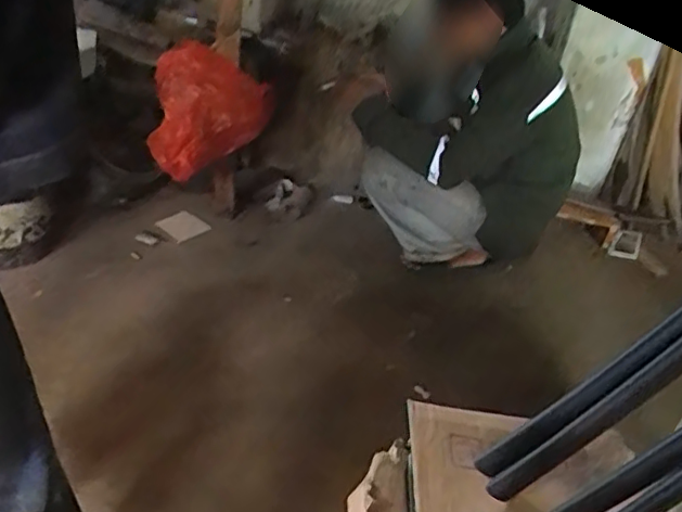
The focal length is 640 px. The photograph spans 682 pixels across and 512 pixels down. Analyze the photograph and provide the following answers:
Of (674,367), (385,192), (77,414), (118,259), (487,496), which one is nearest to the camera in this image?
(674,367)

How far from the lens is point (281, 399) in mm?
1483

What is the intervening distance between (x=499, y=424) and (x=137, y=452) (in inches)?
31.09

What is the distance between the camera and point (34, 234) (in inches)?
62.75

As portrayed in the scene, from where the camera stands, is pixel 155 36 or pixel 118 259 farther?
pixel 155 36

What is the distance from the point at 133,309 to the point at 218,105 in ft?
1.920

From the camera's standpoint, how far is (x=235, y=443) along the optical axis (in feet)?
4.550

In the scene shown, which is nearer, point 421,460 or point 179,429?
point 421,460

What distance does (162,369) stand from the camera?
156.8 centimetres

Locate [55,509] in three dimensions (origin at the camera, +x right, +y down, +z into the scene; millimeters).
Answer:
(-366, 325, 816)

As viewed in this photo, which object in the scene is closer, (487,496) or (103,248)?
(487,496)

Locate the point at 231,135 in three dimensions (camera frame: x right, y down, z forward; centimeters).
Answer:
(-28.9, -32.0, 168.0)

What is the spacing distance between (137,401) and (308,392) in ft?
1.312

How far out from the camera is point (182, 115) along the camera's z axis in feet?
5.486

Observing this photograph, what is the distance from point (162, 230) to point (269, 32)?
2.185 feet

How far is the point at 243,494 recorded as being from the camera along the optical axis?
4.105ft

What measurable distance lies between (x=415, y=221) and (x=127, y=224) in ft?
2.843

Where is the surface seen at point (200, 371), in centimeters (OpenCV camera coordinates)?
(-34.8, 28.5, 157.0)

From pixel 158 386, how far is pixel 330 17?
1191mm

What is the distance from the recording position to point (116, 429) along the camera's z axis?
1.389 metres

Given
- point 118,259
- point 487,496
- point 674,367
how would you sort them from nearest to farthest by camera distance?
point 674,367, point 487,496, point 118,259

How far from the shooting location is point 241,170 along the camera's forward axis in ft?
7.555

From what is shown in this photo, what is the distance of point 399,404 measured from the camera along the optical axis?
4.702ft
